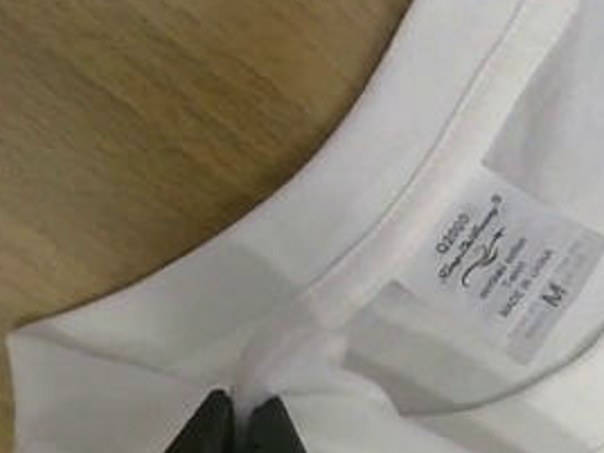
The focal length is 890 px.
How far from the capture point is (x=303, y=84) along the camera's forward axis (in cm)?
17.4

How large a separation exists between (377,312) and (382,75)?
0.047 m

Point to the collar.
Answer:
(240,413)

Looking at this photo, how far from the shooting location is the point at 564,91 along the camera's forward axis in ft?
0.575

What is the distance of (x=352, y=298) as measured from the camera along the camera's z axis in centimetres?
18.0

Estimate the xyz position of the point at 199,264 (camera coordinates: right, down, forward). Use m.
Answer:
(-0.021, 0.008, 0.178)

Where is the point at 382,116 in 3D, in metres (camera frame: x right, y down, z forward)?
(0.015, -0.021, 0.174)

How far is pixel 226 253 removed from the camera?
0.581 feet

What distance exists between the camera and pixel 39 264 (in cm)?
17.7

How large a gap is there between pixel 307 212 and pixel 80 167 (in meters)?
0.046

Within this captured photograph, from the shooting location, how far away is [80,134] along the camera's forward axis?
0.172 meters

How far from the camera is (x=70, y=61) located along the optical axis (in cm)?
16.9

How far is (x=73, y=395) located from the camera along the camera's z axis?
18.1 cm

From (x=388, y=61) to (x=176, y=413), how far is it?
0.083m

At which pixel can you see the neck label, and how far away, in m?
[519, 267], 0.178 m
